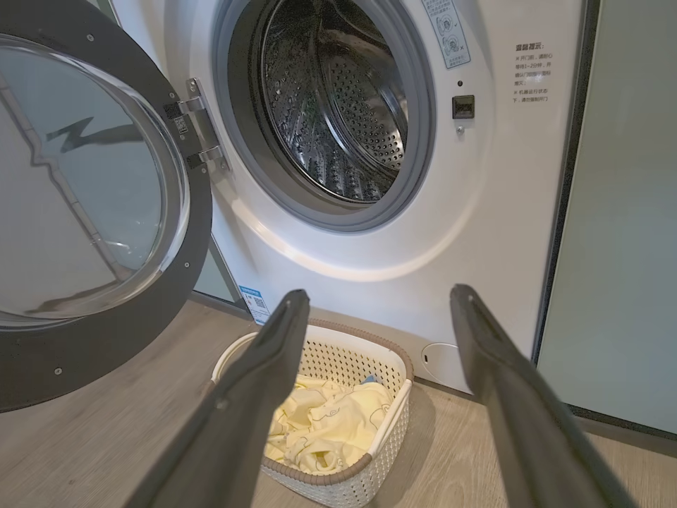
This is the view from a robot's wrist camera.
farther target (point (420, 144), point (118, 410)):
point (118, 410)
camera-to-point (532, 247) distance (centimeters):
35.3
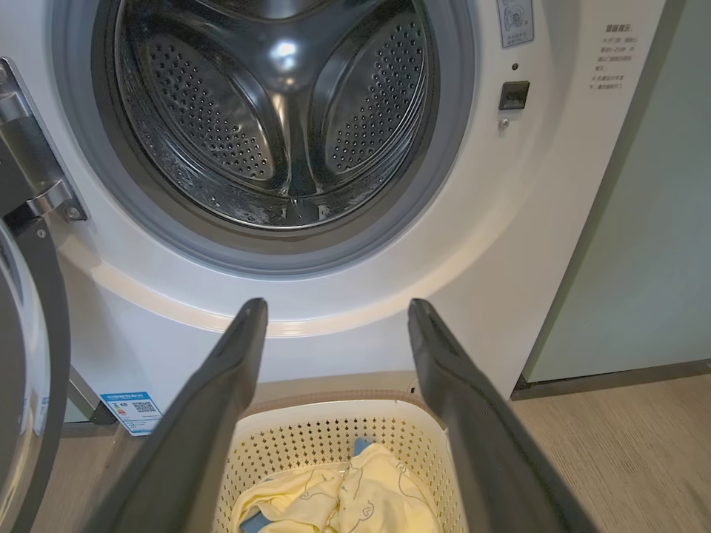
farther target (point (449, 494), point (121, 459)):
point (121, 459)
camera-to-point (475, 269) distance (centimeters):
38.9
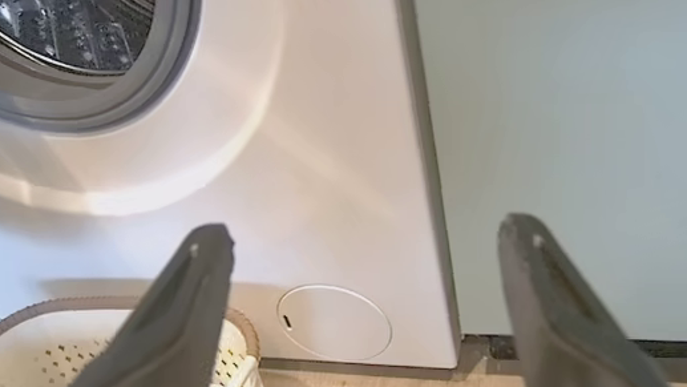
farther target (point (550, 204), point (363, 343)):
point (363, 343)
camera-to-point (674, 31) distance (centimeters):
37.5
